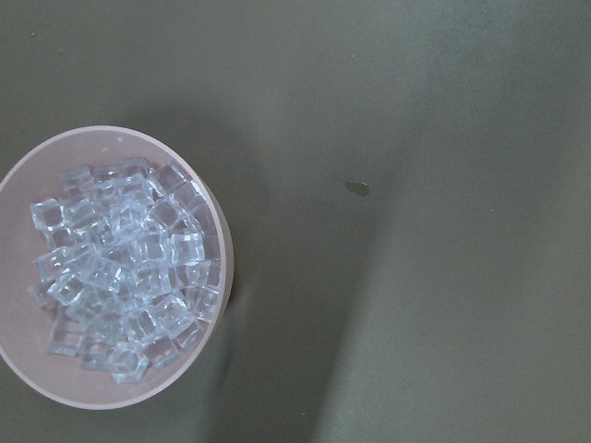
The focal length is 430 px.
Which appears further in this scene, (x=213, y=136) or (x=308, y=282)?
(x=213, y=136)

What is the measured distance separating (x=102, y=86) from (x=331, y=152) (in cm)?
23.8

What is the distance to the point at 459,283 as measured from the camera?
34.4cm

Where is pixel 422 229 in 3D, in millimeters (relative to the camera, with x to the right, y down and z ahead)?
(104, 8, 353)

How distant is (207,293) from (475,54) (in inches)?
11.47

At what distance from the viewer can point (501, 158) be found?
1.127 feet

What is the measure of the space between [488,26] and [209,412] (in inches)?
16.00

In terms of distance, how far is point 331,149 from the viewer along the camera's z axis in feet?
1.22

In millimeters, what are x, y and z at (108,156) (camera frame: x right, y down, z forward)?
(-154, -52, 350)

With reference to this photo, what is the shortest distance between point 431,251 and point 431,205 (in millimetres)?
38

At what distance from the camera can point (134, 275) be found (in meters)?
0.34

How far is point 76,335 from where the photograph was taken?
34.7 cm

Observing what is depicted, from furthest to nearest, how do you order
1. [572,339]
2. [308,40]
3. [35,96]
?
[35,96] > [308,40] > [572,339]

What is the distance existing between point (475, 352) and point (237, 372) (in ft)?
0.65

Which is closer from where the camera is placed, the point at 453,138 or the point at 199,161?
the point at 453,138

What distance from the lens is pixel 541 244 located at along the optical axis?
1.096 ft

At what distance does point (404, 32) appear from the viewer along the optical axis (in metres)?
0.36

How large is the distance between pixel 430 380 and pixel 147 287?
9.37 inches

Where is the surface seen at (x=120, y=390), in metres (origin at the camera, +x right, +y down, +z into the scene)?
(-0.131, 0.128, 0.318)

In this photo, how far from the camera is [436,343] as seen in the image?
34.5cm

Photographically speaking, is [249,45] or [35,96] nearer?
[249,45]

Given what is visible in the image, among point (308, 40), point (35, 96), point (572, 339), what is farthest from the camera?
point (35, 96)

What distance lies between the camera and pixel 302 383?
1.194 feet
